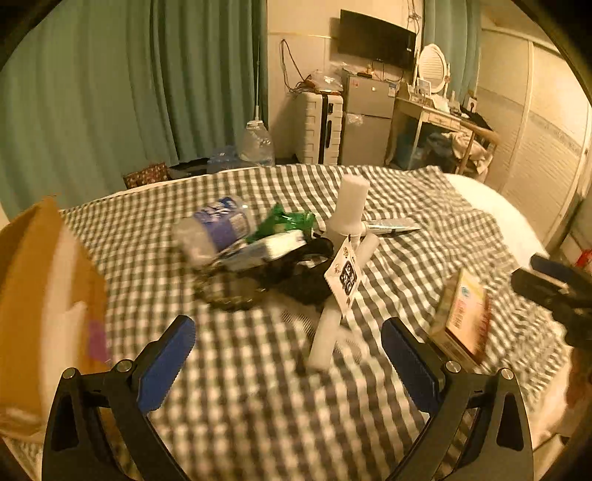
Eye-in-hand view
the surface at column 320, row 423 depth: 15 cm
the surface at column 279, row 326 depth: 22 cm
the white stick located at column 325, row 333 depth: 20 cm
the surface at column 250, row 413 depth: 16 cm
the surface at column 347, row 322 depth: 22 cm
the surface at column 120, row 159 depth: 103 cm
